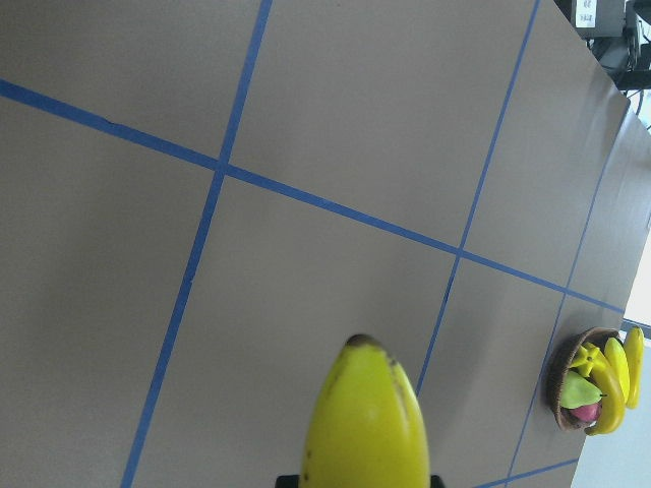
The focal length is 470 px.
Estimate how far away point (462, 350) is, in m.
0.731
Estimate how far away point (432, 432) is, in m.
0.724
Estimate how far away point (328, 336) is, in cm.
54.0
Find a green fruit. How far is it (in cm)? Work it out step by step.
Position in the image: (580, 391)
Endpoints: (563, 387), (598, 401)
Size in the image = sqrt((598 - 563)^2 + (401 - 387)^2) = 38 px
Physical size: about 7.8 cm
Distance from the camera = focal length * physical size / size in the image = 470 * 7.8 / 38 = 96.5 cm
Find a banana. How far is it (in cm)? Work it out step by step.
Position in the image: (367, 437)
Endpoints: (313, 411), (420, 411)
Size in the image = 420 - 313 = 107 px
Physical size: about 3.0 cm
Distance from the camera = focal length * physical size / size in the image = 470 * 3.0 / 107 = 13.2 cm
